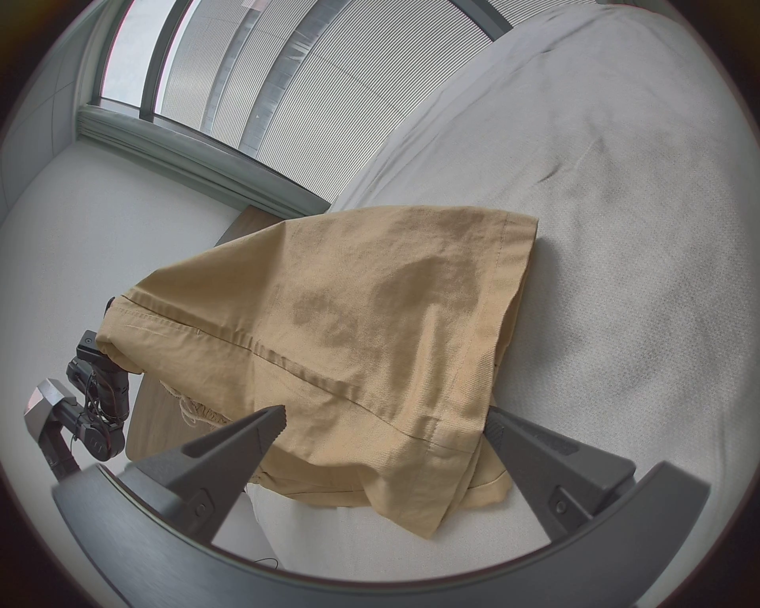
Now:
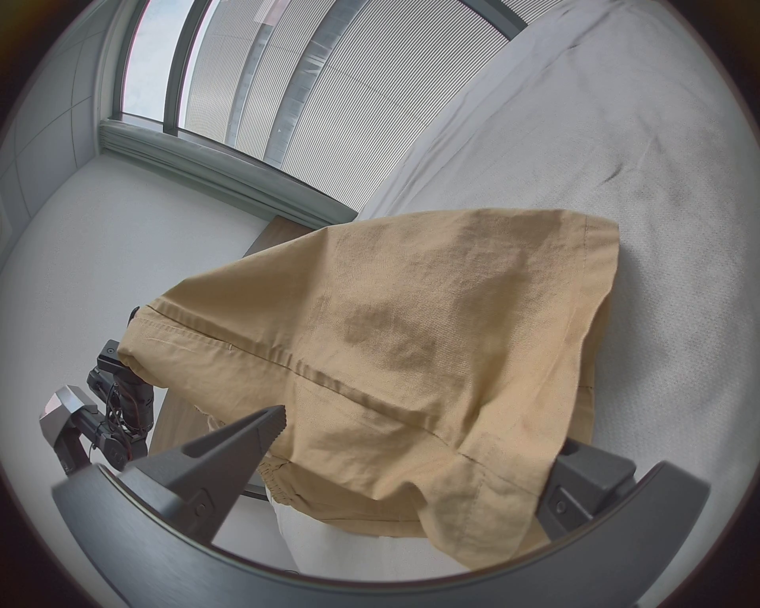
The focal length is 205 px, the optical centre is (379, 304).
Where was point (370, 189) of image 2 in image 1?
[344, 181]
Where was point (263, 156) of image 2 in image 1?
[238, 143]
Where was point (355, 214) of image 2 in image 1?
[328, 205]
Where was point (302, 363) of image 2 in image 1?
[259, 344]
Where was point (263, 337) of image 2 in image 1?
[227, 321]
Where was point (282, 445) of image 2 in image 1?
hidden
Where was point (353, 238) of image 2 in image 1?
[305, 232]
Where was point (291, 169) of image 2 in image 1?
[266, 157]
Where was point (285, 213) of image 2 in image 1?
[258, 202]
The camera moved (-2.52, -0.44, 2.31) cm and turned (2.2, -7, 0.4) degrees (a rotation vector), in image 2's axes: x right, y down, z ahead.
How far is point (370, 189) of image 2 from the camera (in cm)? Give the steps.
Match in image 1: (344, 181)
Lens distortion: too large to triangulate
Depth ~ 118.8 cm
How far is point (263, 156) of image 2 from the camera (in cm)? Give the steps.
Match in image 1: (238, 143)
Lens distortion: too large to triangulate
Depth ~ 104.1 cm
